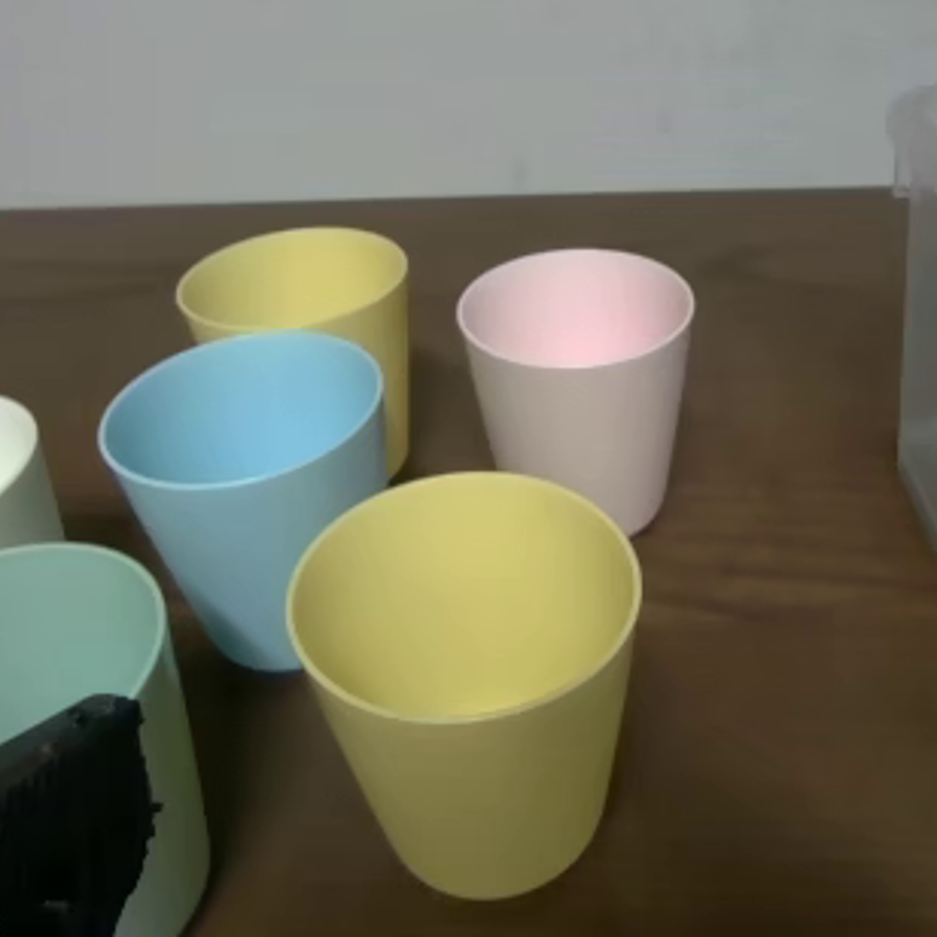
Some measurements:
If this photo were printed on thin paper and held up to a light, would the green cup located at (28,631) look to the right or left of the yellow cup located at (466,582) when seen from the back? Right.
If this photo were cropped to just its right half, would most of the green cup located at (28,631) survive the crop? No.
